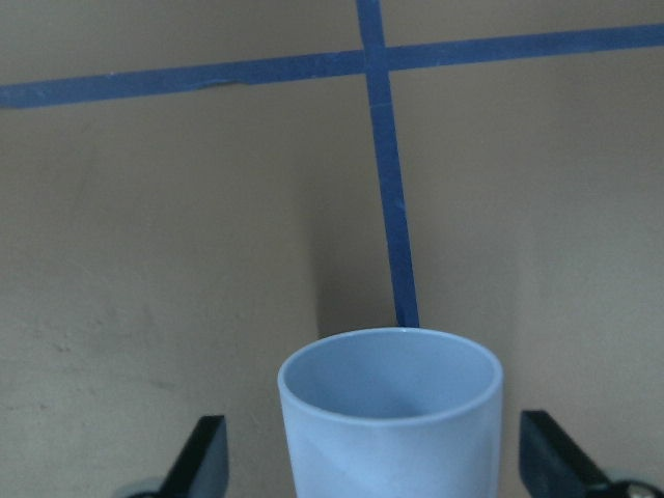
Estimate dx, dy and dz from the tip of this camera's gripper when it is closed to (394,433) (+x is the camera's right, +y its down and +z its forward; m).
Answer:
(0.005, -0.006, -0.024)

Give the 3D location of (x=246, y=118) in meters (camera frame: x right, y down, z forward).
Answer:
(-0.036, -0.054, 0.198)

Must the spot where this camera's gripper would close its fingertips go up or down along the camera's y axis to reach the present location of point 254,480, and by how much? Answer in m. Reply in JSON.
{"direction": "down", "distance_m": 0.044}

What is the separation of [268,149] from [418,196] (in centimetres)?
6.7

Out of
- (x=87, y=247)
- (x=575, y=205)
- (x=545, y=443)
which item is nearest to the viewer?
(x=545, y=443)

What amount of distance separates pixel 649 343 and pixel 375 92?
6.87 inches

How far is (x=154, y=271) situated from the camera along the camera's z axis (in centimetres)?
19.9

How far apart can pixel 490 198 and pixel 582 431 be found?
120 mm

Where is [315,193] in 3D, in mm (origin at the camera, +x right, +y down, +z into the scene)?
(-7, -24, 204)

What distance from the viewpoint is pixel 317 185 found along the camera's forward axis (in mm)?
204

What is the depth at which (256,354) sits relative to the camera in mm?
207

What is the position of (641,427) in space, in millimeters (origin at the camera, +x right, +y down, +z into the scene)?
(149, 85, 231)

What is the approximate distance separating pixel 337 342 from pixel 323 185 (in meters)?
0.07

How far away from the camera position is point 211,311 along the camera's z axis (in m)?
0.20

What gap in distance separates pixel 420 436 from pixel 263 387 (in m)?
0.09

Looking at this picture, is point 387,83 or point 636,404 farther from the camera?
point 636,404

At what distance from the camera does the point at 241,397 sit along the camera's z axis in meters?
0.21

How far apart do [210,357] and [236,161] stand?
0.08 m

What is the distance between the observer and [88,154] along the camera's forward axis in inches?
7.58

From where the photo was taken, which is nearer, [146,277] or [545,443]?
[545,443]

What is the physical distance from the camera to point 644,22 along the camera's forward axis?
214 millimetres

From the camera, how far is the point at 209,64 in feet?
0.64

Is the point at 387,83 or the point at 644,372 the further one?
the point at 644,372

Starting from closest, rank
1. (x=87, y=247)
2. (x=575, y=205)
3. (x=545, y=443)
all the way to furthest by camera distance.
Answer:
(x=545, y=443)
(x=87, y=247)
(x=575, y=205)

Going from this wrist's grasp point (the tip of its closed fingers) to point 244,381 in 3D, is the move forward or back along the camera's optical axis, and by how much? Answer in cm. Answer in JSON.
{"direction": "forward", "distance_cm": 4.7}

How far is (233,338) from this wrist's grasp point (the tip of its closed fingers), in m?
0.07

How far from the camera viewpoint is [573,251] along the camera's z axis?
219 mm
